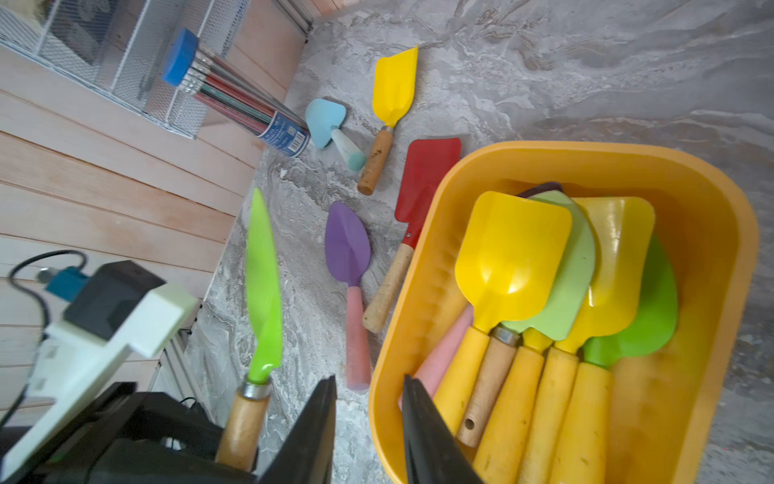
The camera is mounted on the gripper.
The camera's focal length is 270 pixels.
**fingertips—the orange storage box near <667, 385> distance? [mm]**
180 mm

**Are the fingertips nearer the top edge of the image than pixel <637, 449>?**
yes

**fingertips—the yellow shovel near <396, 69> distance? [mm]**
373 mm

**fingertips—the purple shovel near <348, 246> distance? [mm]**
263 mm

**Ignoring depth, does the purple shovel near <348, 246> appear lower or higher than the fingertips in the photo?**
higher

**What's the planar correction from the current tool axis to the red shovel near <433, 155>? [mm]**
66 mm right / 32 mm up

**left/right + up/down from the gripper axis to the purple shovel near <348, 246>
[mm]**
33 mm left / 78 mm down

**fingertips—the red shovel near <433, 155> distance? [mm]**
253 mm

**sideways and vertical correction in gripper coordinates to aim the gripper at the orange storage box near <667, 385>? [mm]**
168 mm right / 51 mm down

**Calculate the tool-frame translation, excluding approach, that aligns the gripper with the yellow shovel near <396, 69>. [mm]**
30 mm right / 115 mm up

